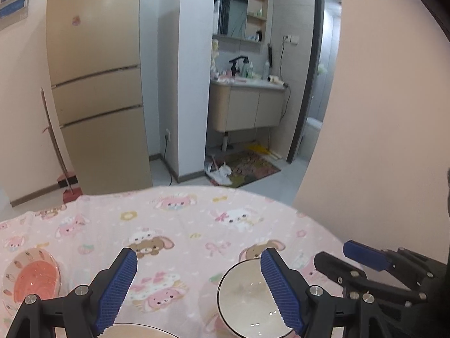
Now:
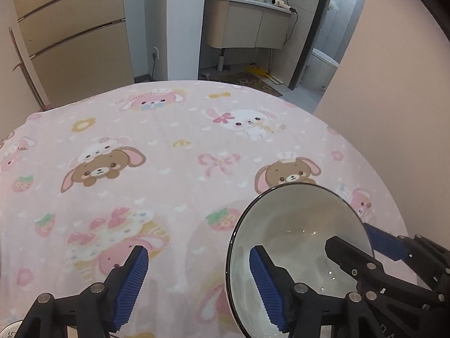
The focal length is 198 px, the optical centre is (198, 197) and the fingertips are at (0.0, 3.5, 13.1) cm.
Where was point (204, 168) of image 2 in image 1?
[209, 251]
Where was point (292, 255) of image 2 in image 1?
[258, 297]
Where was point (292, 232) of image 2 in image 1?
[256, 284]
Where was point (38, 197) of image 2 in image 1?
[100, 261]
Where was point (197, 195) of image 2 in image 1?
[204, 266]
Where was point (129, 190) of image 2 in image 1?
[165, 262]
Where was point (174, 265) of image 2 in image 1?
[191, 302]
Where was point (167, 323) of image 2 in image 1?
[187, 333]
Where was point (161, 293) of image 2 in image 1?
[184, 317]
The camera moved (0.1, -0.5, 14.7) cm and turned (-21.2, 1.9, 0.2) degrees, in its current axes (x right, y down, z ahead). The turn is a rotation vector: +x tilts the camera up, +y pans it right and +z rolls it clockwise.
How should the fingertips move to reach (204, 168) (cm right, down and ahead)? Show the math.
Match in image 1: (209, 251)
Lens distortion: small
Corrected for the turn = (209, 251) rotated by (21.2, -1.9, -0.2) degrees = (202, 176)
Disparity in y = 176 - 168 = 8 px, too small to triangulate
Depth: about 19.9 cm
Right of the camera = (x - centre x) * depth / focal length = (204 - 198) * 19.9 / 198 = 0.6 cm
Down from the camera = (y - centre y) * depth / focal length = (168 - 197) * 19.9 / 198 = -2.9 cm
From the fingertips = (right, down, depth) - fingertips = (0.6, -2.9, 19.9) - (0.0, 3.5, 13.1) = (0.6, -6.4, 6.8) cm
Is that point where the fingertips would close? no
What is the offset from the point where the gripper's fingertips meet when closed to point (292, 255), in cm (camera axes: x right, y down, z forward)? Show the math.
Match in image 1: (258, 297)
Lens distortion: significant, but it mostly cancels in the depth
Corrected for the turn = (258, 297) rotated by (21.2, -1.9, -0.2) degrees = (245, 216)
Disparity in x = 245 - 292 = -47 px
Pixels from centre = 245 - 198 = 47 px
Depth = (focal length * move right - pixels from centre * move ahead) / disparity = (198 * 0.1 - 47 * 14.7) / (-47) = (19.8 - 690.9) / (-47) = -671.1 / (-47) = 14.3 cm
Right of the camera: about 7.6 cm
Down from the camera: about 4.7 cm
From the fingertips = (right, down, depth) - fingertips = (7.6, 4.7, 14.3) - (0.0, 3.5, 13.1) = (7.6, 1.2, 1.2) cm
Is that point where the fingertips would close? no
